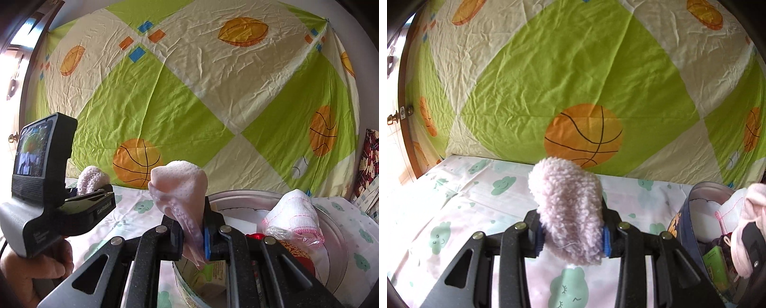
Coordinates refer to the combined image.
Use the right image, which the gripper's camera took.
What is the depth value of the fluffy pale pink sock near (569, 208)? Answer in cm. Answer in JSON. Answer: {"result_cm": 8.6}
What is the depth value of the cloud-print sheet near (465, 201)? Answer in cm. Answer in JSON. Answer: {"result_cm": 21.5}
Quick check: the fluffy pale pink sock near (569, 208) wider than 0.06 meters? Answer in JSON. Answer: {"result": false}
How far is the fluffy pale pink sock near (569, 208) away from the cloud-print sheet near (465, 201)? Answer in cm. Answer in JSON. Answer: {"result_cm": 24.6}
